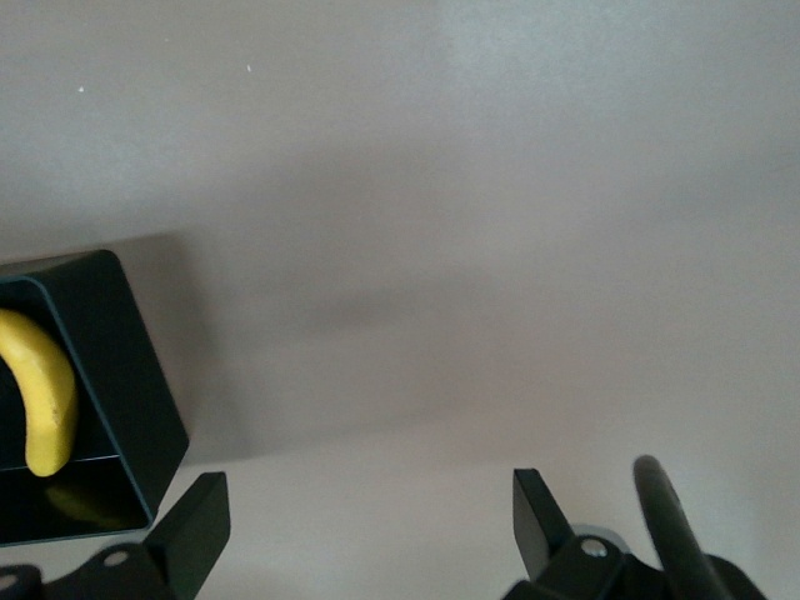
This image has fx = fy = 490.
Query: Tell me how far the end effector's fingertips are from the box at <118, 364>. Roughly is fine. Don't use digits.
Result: thirty-two centimetres
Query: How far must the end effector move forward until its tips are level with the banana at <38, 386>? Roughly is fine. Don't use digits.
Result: twenty-eight centimetres
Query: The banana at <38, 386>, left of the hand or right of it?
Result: left
